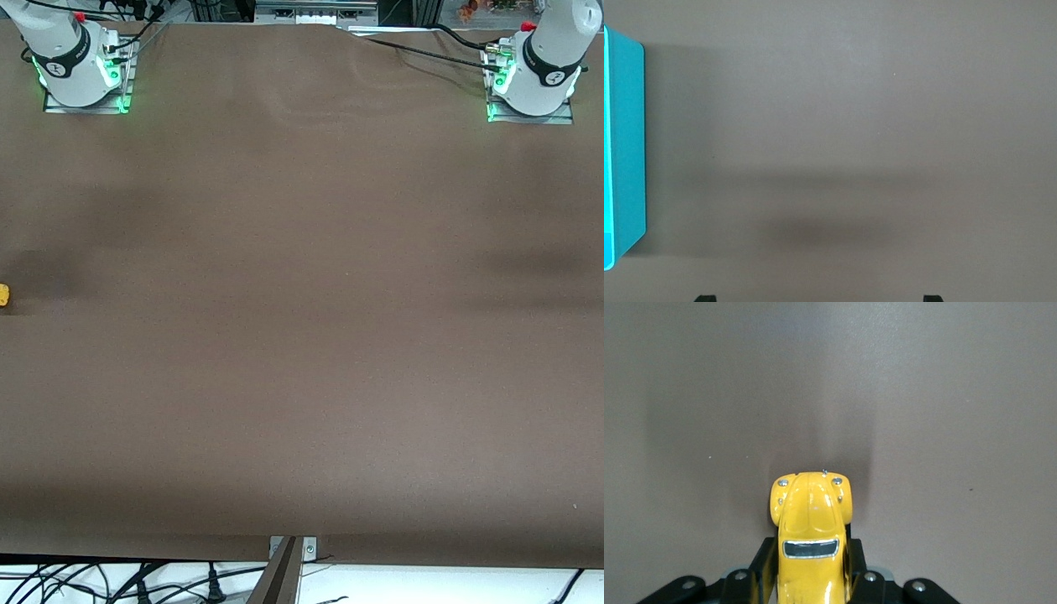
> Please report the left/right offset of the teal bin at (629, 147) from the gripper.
Left 28.8 centimetres
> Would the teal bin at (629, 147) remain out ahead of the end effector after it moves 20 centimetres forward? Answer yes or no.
Yes
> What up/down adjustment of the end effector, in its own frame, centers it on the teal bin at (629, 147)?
Up 6.4 centimetres
